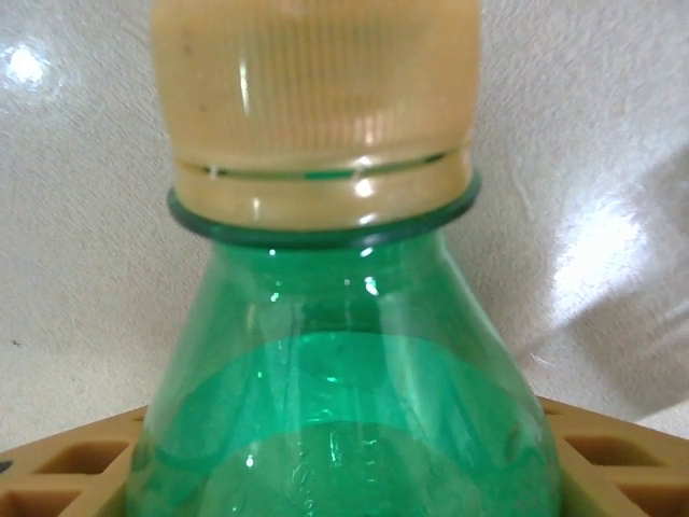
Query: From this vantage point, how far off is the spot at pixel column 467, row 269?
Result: Depth: 8.6 centimetres.
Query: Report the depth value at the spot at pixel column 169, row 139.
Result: Roughly 7.8 centimetres from the viewpoint.
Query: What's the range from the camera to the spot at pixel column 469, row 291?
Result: Estimated at 8.3 centimetres.
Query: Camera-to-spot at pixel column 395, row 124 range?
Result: I'd say 6.5 centimetres.
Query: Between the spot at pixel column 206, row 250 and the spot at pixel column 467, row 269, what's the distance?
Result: That's roughly 5.5 centimetres.
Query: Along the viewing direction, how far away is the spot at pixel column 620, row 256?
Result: 8.1 centimetres from the camera.
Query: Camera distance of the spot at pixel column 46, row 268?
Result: Roughly 9.7 centimetres.
